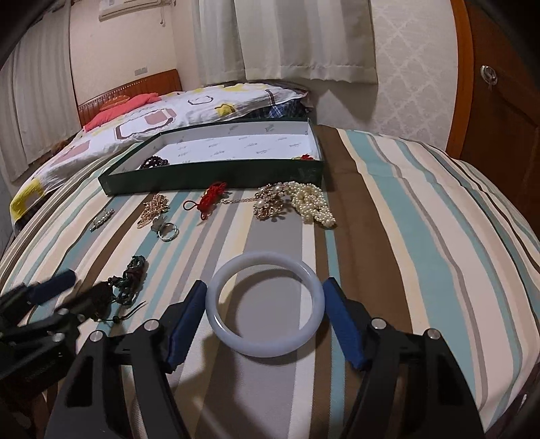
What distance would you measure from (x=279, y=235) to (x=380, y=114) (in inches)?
33.35

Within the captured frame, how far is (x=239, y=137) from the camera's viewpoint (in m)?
0.376

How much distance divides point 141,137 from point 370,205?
2.425 feet

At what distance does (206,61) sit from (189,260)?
1.752 m

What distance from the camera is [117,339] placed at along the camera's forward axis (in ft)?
0.210

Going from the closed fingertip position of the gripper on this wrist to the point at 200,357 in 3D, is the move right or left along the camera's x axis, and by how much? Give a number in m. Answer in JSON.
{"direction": "left", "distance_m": 0.039}

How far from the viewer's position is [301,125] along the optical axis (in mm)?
358

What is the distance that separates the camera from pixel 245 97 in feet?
2.568

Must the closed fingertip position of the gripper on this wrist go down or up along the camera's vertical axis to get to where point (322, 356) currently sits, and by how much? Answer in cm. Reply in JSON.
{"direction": "down", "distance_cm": 3.5}

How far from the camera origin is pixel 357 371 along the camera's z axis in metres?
0.088

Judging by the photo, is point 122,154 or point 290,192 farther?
point 122,154

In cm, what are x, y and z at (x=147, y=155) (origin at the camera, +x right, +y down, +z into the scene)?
(-24.3, -15.9, 36.4)

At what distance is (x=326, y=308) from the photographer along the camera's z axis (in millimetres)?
108

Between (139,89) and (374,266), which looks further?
(139,89)

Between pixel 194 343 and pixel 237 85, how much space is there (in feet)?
4.262

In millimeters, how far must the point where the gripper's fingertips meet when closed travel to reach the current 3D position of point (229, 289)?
27

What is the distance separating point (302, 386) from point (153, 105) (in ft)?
5.412

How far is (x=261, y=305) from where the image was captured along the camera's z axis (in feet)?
0.421

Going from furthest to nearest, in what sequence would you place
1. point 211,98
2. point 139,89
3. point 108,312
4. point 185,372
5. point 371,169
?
point 139,89
point 211,98
point 371,169
point 108,312
point 185,372

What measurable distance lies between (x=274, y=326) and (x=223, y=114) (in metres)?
0.835

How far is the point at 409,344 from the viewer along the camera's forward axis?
5.9cm

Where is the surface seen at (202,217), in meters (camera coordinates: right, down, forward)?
(-0.061, -0.014, 0.200)

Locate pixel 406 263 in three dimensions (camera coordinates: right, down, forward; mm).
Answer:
(116, 26, 137)

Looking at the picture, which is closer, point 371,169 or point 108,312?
point 108,312

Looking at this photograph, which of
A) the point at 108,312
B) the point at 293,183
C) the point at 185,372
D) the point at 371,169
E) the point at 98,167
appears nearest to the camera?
the point at 185,372

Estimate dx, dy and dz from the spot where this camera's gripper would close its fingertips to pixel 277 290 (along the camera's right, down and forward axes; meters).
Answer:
(0.008, 0.003, 0.007)

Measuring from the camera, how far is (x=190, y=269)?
153 mm
